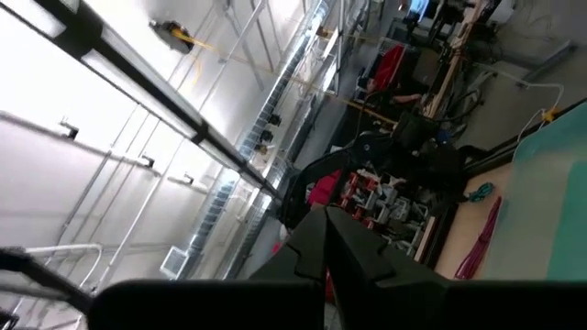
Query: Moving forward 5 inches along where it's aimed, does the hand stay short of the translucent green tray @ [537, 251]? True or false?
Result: true
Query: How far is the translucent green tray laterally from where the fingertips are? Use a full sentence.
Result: Measured sideways from the fingers, the position of the translucent green tray is 12.4 inches to the right.
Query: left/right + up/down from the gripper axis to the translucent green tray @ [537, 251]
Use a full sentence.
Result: Aligning the claw with the translucent green tray @ [537, 251] in the tool frame takes 12.4 inches to the right and 7.5 inches down.
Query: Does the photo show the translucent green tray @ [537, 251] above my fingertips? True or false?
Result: False.
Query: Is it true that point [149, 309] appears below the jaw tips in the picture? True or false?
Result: True.
